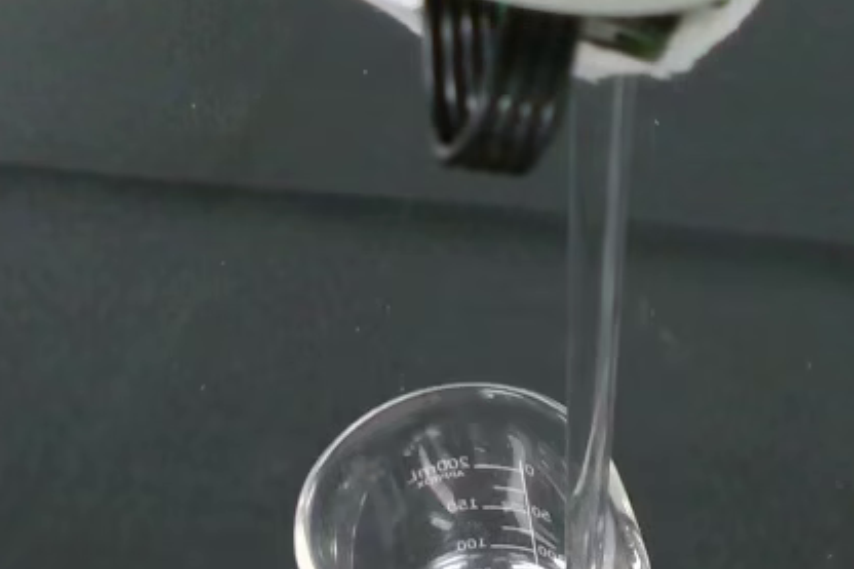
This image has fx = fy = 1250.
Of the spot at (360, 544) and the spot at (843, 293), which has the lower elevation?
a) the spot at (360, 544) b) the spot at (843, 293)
b) the spot at (843, 293)
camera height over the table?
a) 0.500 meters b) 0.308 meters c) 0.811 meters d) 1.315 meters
b) 0.308 meters
